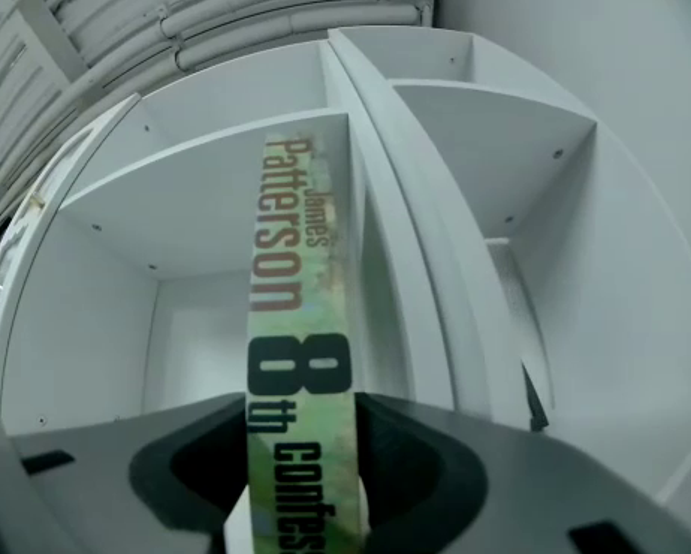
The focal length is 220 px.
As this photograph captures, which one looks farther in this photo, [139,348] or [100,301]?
[139,348]

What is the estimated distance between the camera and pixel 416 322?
3.66 inches

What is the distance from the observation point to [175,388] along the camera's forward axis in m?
0.283

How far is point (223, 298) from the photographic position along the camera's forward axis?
0.349 meters

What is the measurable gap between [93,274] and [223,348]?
240 millimetres

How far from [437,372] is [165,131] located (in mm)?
637

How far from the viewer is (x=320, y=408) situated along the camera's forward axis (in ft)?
0.263

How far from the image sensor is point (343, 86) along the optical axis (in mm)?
184

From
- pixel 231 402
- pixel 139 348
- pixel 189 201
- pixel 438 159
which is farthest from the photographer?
pixel 139 348

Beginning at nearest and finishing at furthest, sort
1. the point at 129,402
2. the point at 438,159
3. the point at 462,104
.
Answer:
the point at 438,159 < the point at 462,104 < the point at 129,402

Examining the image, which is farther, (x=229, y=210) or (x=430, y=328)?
(x=229, y=210)

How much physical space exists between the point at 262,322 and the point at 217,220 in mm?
224

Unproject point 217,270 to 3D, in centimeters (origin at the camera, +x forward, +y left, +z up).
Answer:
(36.1, 22.7, 1.3)

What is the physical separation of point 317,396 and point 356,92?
23.4cm

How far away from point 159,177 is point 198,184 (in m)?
0.043

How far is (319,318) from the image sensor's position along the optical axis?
97 mm

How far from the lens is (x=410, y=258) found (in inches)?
4.06

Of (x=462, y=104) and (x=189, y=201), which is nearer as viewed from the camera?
(x=462, y=104)

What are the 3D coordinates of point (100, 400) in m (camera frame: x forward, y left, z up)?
(0.185, 0.348, -0.187)

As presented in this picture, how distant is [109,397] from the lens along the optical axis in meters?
0.203

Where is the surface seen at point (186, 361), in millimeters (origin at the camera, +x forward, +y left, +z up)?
(302, 260, -144)

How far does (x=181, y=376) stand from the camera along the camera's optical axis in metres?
0.291
